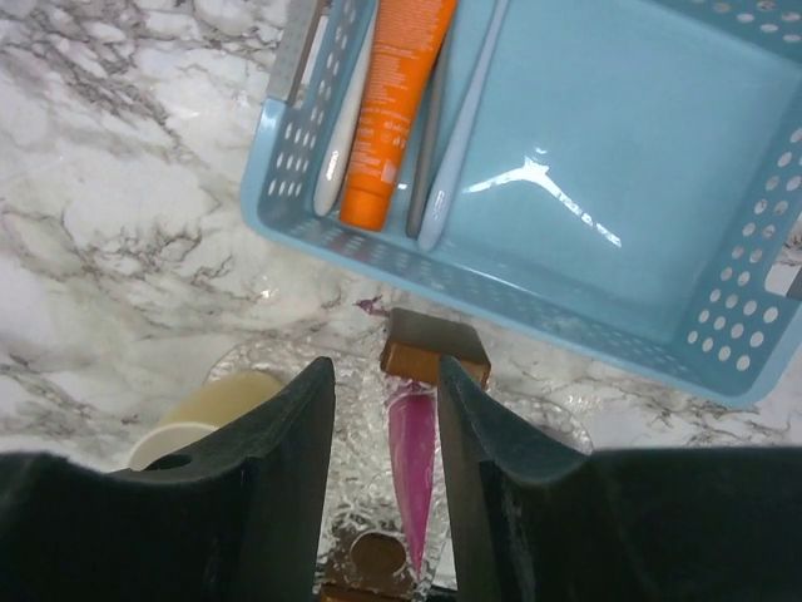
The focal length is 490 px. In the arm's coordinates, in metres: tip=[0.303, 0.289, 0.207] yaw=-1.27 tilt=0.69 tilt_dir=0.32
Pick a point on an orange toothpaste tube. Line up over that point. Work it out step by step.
Orange toothpaste tube: pixel (410, 25)
Going straight down, the gripper lands at: (404, 284)
Offset right in the picture ≈ 0.007 m
Offset up in the picture ≈ 0.154 m
Picture right, in the arm's axes = (cos(yaw), sin(yaw)) = (cos(-1.27), sin(-1.27)) = (0.296, -0.955)
Picture up, in the arm's axes = (-sin(yaw), cos(yaw)) = (0.955, 0.296)
Move = offset right · picture right + offset up · picture up = 0.007 · (0.296, -0.955) + 0.154 · (0.955, 0.296) = (0.149, 0.039) m
Target = tip + move = (0.303, 0.289) + (0.149, 0.039) = (0.452, 0.328) m
Distance to move = √(0.149² + 0.039²) = 0.154 m
Lined up before the move (within 0.02 m)? 0.154 ≥ 0.02, so no
